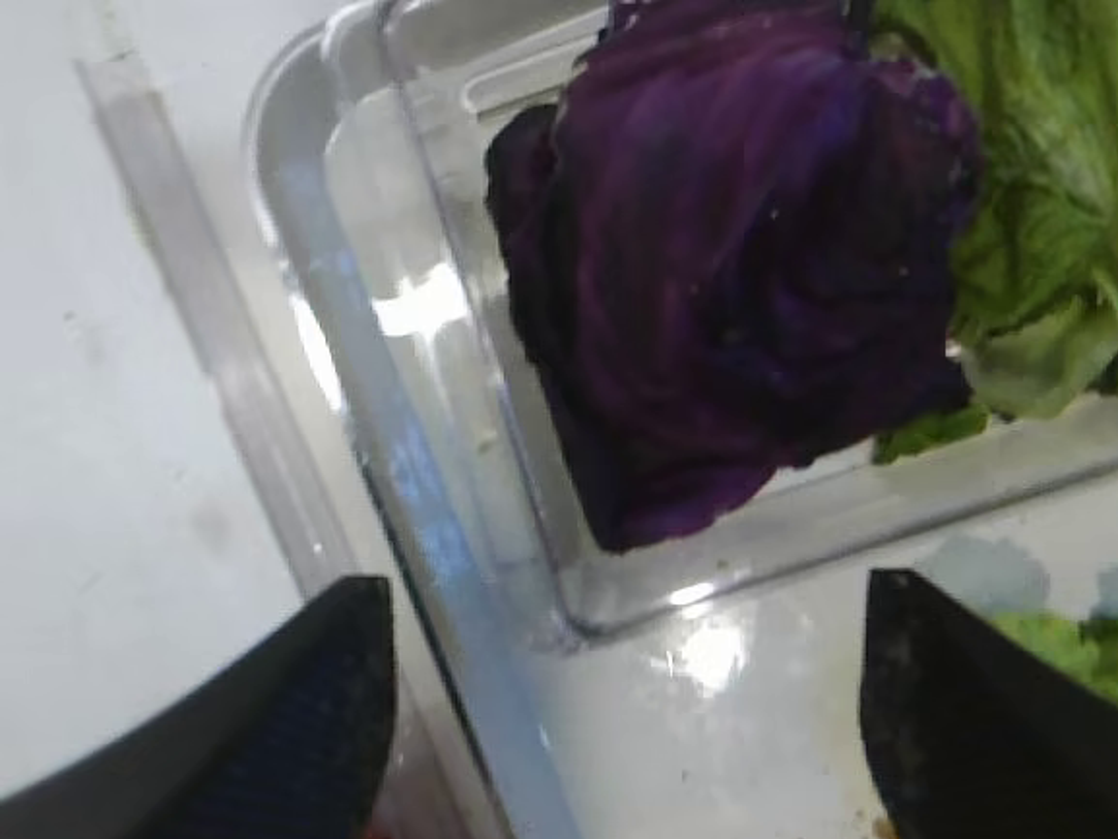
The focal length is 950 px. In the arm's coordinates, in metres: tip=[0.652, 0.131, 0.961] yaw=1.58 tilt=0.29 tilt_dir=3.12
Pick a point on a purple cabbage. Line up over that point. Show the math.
Purple cabbage: pixel (737, 250)
Going straight down, the gripper lands at: (618, 506)
Error right in the image ≈ 0.024 m
Error up in the image ≈ 0.056 m
Image right, in the arm's axes = (cos(yaw), sin(yaw)) = (cos(1.58), sin(1.58)) = (-0.009, 1.000)
Image up, in the arm's axes = (-sin(yaw), cos(yaw)) = (-1.000, -0.009)
Move = error right · image right + error up · image up = 0.024 · (-0.009, 1.000) + 0.056 · (-1.000, -0.009) = (-0.056, 0.023) m
Goal = tip + move = (0.652, 0.131) + (-0.056, 0.023) = (0.596, 0.154) m
Distance to move = √((-0.056)² + 0.023²) = 0.061 m
Lined up already (within 0.02 m)? 0.061 ≥ 0.02, so no
